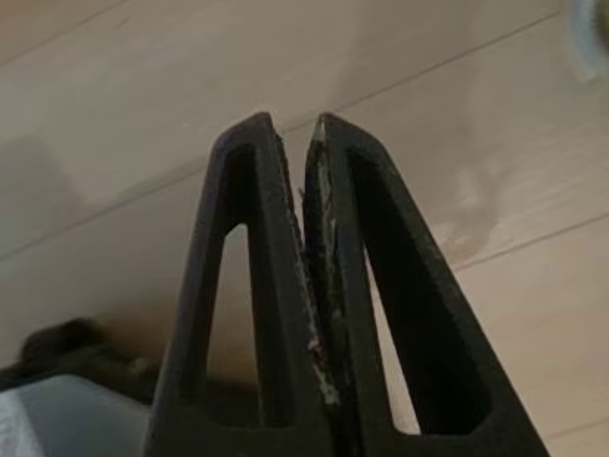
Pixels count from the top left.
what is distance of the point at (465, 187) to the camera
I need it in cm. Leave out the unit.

104.4

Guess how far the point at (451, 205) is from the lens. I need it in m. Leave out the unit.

1.052

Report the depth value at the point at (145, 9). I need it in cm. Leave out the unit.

103.7

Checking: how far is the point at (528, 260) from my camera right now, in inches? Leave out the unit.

41.6

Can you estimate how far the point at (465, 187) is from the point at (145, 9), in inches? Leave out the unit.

15.7

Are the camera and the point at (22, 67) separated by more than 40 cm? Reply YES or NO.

YES.

